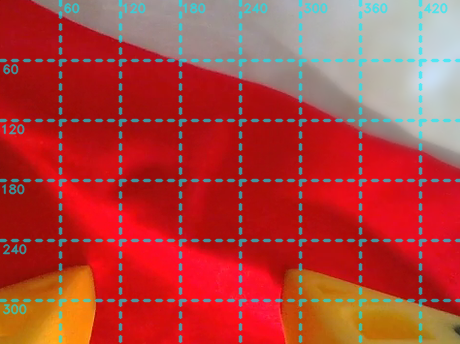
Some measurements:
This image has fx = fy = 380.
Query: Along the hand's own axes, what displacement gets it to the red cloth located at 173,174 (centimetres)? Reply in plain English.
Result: The three-part move needed to put the fingertips on the red cloth located at 173,174 is 0.4 centimetres to the left, 2.2 centimetres up and 1.6 centimetres forward.
